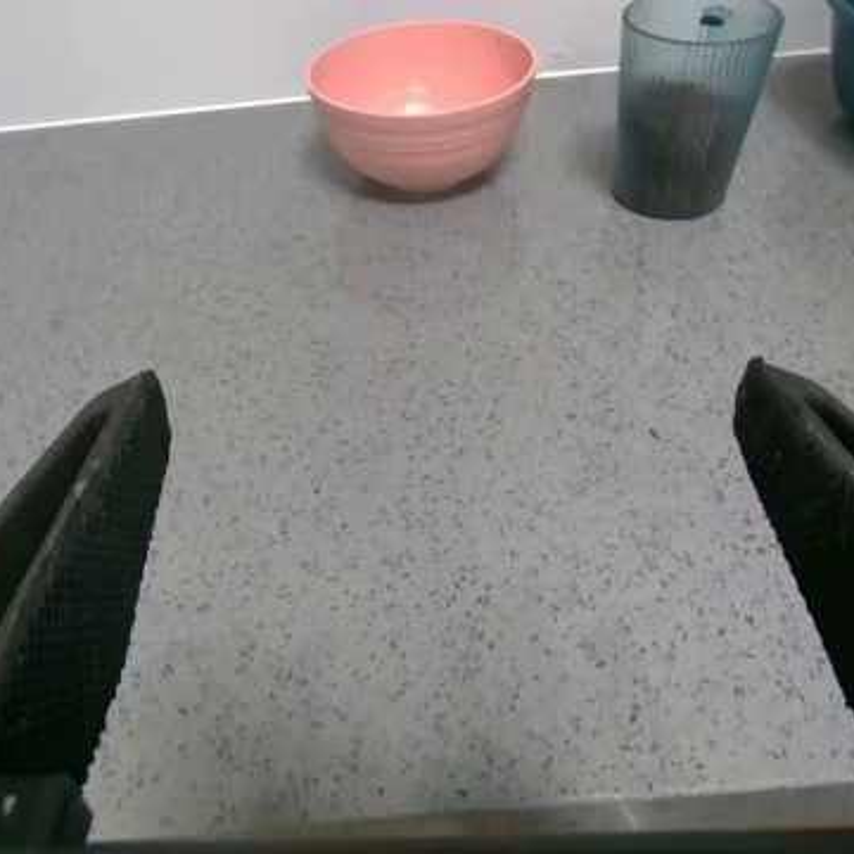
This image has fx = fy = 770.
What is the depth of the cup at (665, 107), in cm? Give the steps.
Real size ~ 7.3 cm
Opposite edges: (618, 106), (753, 111)
Apparent size = sqrt((753 - 618)**2 + (111 - 106)**2) = 135 px
Depth = focal length * real size / apparent size = 770 * 7.3 / 135 = 41.6 cm
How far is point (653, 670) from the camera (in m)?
0.274
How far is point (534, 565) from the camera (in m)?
0.308
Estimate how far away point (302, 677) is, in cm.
28.1
